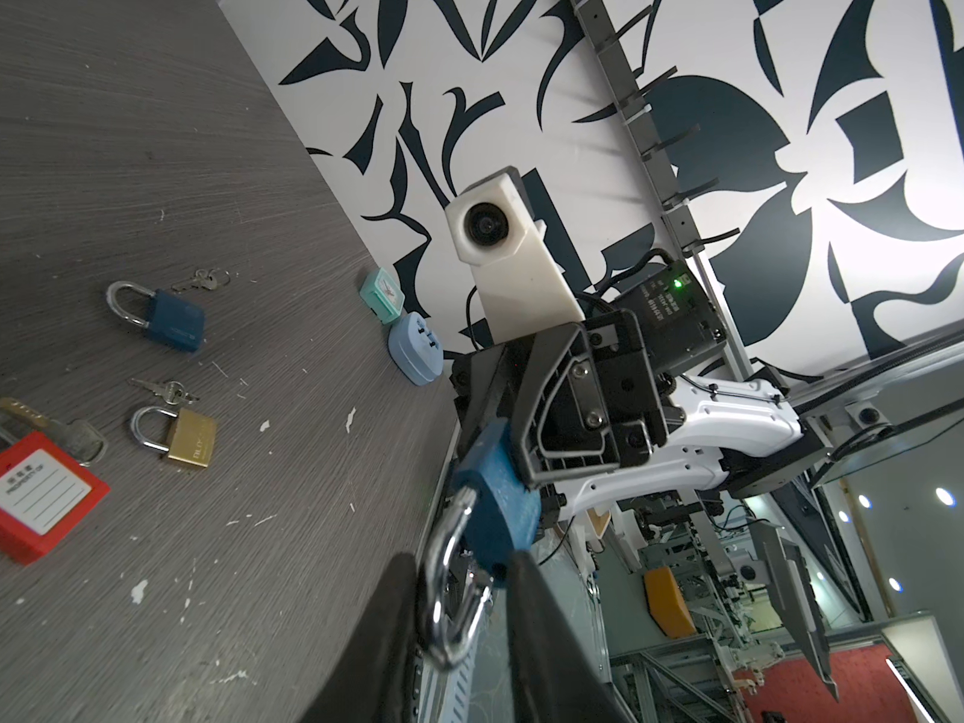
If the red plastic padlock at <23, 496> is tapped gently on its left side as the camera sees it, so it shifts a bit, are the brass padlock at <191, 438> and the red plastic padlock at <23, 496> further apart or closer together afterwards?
closer together
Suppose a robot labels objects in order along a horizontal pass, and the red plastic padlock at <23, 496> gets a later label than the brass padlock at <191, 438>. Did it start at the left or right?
right
